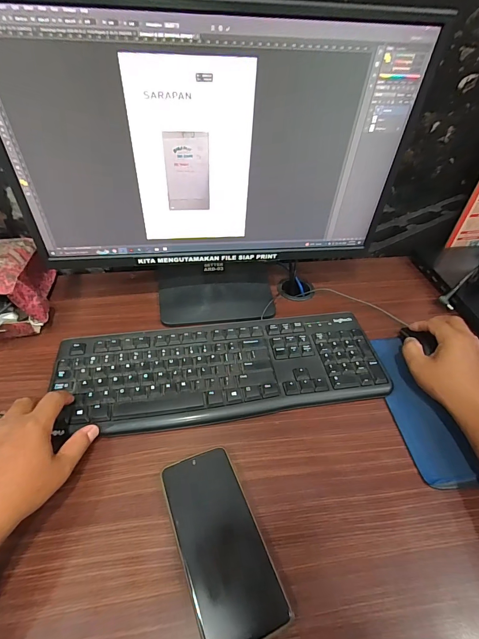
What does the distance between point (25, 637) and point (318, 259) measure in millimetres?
675

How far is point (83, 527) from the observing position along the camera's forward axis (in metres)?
0.316

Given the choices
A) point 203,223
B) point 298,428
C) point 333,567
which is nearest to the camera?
point 333,567

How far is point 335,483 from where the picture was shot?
1.171 feet

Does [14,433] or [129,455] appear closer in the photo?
[14,433]

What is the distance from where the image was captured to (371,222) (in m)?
0.510

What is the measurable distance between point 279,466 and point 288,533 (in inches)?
2.62

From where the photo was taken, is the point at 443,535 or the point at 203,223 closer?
the point at 443,535

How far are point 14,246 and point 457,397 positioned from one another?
647 mm

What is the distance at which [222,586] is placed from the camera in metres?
0.276

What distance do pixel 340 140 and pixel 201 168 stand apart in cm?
18.1

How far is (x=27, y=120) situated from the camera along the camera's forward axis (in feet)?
1.184

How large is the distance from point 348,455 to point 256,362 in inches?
6.23

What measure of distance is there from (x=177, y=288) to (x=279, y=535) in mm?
378

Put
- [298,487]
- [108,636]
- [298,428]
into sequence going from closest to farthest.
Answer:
[108,636] < [298,487] < [298,428]

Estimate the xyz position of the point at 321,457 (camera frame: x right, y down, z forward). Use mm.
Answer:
(95, 162, 377)

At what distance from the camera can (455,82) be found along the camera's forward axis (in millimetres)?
496

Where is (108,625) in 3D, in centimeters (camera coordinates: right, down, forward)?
(-11.1, 25.9, 26.4)

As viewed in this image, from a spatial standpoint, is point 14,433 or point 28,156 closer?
point 14,433

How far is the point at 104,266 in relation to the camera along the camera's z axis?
2.072ft

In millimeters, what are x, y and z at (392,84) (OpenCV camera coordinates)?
(176, -271, 391)

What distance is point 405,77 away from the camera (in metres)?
0.389

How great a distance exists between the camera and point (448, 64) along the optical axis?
1.566 ft
